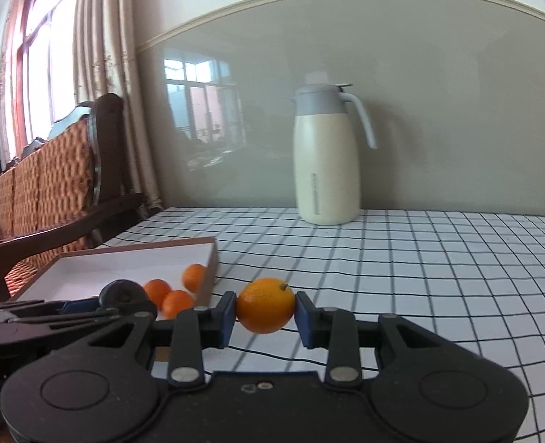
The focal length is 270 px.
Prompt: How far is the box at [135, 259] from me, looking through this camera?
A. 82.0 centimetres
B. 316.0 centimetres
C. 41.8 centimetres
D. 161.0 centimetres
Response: C. 41.8 centimetres

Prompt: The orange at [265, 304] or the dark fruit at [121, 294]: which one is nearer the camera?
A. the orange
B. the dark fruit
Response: A. the orange

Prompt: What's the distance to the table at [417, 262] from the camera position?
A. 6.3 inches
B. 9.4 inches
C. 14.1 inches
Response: C. 14.1 inches

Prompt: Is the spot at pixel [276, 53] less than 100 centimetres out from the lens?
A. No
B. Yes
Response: B. Yes

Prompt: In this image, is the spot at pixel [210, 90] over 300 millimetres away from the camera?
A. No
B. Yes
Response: B. Yes

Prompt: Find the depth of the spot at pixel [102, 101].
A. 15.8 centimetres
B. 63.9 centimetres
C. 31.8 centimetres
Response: B. 63.9 centimetres

